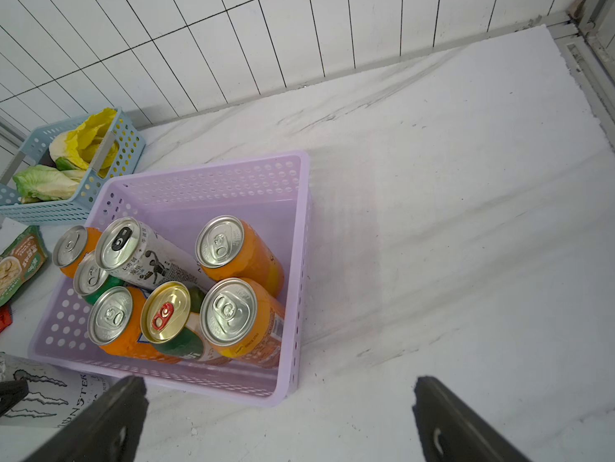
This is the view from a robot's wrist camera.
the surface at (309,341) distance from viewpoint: 319 mm
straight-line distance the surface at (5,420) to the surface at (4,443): 210 mm
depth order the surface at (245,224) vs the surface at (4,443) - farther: The surface at (4,443)
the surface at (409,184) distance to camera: 378 mm
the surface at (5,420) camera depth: 237 mm
